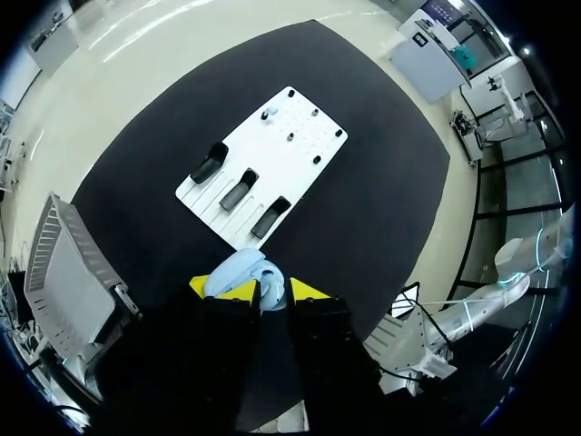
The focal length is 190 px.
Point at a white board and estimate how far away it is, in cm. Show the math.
Position in the image: (259, 144)
Edges: (228, 136), (300, 198)
Size in the image = sqrt((300 - 228)^2 + (198 - 136)^2) = 95 px
Actual size: about 15.7 cm
Depth = focal length * actual size / size in the image = 190 * 15.7 / 95 = 31.4 cm
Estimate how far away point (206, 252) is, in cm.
27.3
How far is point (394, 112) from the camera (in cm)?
39.8
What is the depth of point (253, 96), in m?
0.32
